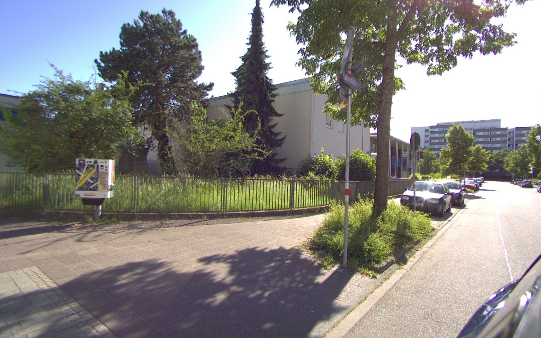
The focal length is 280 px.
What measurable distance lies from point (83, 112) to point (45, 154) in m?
2.17

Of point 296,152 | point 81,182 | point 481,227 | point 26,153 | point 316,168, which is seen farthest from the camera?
point 296,152

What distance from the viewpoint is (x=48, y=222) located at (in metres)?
7.36

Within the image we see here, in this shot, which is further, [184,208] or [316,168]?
[316,168]

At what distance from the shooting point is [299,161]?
67.9ft

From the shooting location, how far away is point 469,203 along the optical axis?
1838 cm

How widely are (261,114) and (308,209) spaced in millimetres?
8977

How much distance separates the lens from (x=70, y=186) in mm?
8097

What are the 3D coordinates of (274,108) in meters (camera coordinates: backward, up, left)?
(-18.74, 3.73, -0.49)

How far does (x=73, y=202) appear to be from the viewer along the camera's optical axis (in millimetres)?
8108

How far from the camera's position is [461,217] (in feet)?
38.9

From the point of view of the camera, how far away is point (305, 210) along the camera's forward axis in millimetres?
10278

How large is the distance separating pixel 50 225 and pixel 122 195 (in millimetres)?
2196

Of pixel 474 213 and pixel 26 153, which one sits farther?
pixel 474 213

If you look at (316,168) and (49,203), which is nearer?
(49,203)

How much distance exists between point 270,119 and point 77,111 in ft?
35.7

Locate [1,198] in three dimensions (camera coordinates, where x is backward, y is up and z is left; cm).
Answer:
(-884, -98, 839)

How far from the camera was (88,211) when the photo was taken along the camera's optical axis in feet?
27.3

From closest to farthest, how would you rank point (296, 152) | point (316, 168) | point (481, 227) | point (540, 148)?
point (481, 227), point (316, 168), point (296, 152), point (540, 148)

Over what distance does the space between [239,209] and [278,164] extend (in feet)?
43.2

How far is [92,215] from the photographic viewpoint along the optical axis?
26.1 ft

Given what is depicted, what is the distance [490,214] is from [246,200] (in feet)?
37.4

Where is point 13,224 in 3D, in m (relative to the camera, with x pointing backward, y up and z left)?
(-7.16, -1.46, 6.48)
